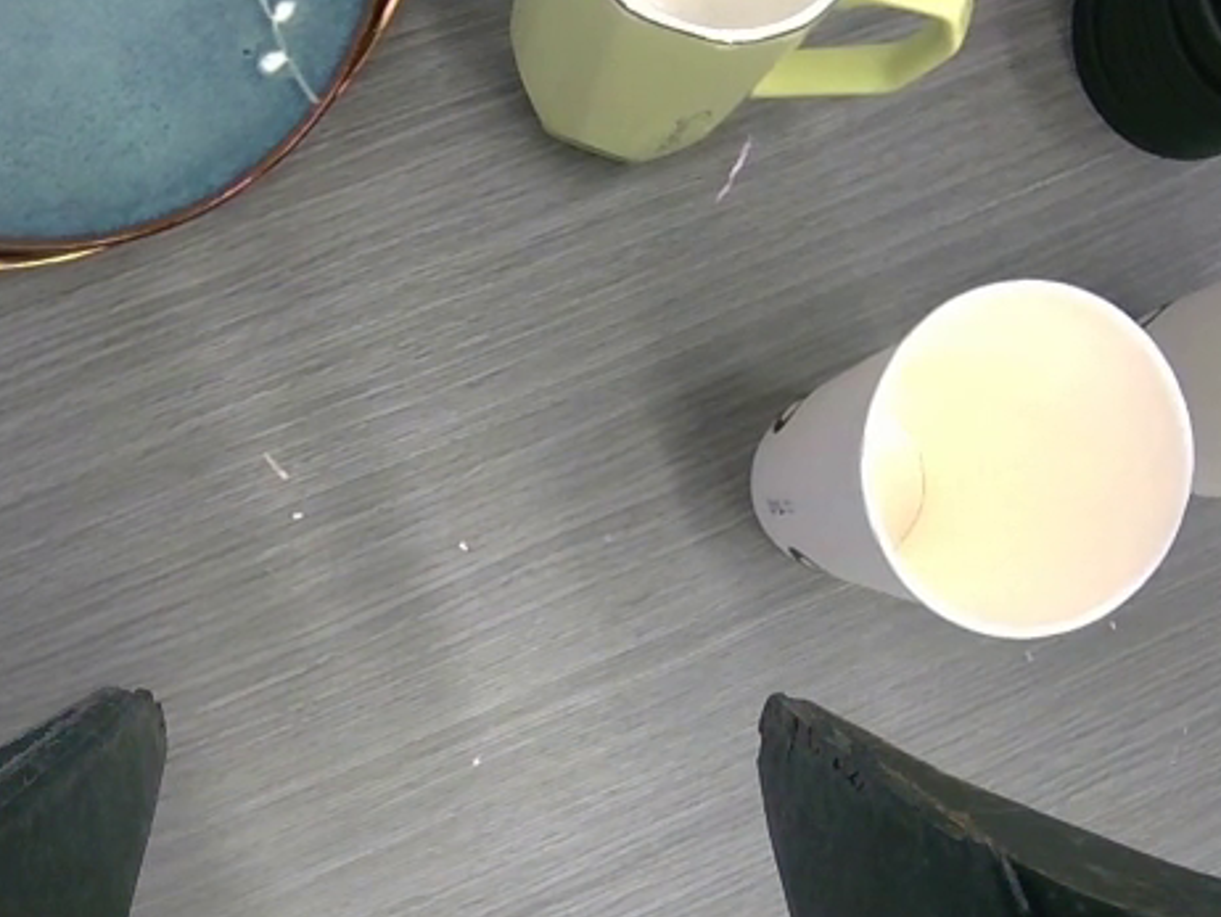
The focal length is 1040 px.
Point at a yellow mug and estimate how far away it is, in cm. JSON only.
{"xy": [646, 43], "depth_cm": 24.7}
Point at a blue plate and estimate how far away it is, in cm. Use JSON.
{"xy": [17, 96], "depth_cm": 31.1}
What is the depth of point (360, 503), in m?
0.345
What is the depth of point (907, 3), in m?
0.256
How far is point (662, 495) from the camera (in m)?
0.356
